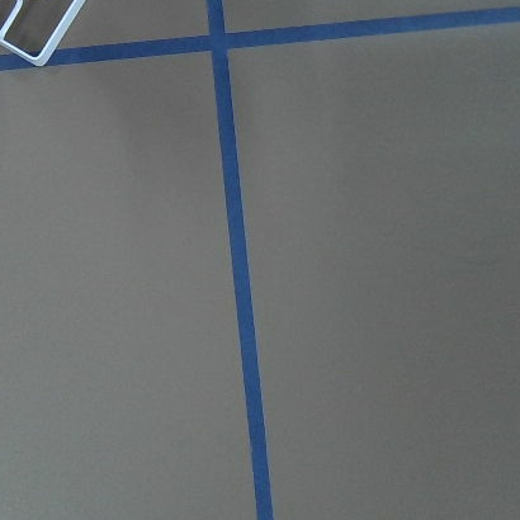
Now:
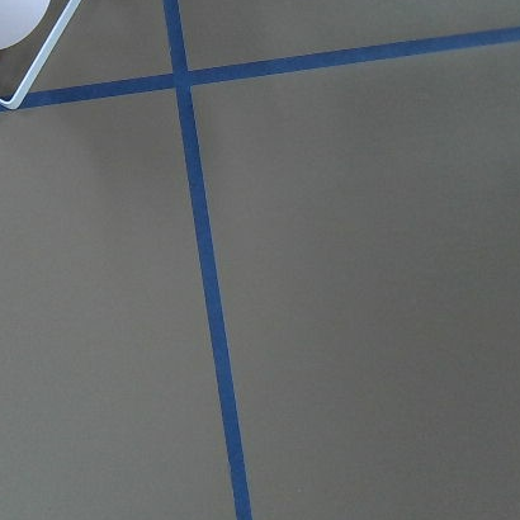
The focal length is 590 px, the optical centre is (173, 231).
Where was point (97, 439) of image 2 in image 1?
[114, 413]
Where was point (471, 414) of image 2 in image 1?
[501, 403]
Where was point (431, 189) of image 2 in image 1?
[474, 169]
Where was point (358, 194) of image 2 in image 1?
[397, 171]
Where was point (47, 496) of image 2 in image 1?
[61, 468]
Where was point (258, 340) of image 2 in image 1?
[285, 318]
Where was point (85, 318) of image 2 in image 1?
[107, 288]
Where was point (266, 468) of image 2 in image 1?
[288, 450]
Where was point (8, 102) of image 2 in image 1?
[35, 57]
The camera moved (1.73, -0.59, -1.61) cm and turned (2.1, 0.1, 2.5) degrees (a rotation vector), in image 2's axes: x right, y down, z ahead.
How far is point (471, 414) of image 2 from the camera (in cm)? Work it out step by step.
Same point in image 1: (501, 403)
Lens distortion: small
Without the rotation = (501, 403) rotated by (-2.1, -0.1, -2.5) degrees = (511, 412)
Parallax in x = 511 - 471 = 40 px
Pixels from centre = 511 - 173 = 338 px
Depth = (focal length * move right - pixels from centre * move ahead) / parallax = (590 * 1.73 - 338 * (-1.61)) / 40 = (1020.7 - (-544.18)) / 40 = 1564.88 / 40 = 39.1 cm
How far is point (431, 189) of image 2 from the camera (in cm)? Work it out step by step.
Same point in image 1: (474, 169)
Lens distortion: small
Without the rotation = (474, 169) rotated by (-2.1, -0.1, -2.5) degrees = (469, 178)
Parallax in x = 469 - 431 = 38 px
Pixels from centre = 469 - 173 = 296 px
Depth = (focal length * move right - pixels from centre * move ahead) / parallax = (590 * 1.73 - 296 * (-1.61)) / 38 = (1020.7 - (-476.56)) / 38 = 1497.26 / 38 = 39.4 cm
